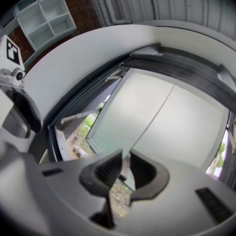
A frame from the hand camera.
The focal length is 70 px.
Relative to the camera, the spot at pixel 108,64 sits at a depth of 42 cm.
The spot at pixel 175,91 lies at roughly 35 cm from the camera.
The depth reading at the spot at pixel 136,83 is 50 cm.
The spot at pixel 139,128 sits 42 cm from the camera.
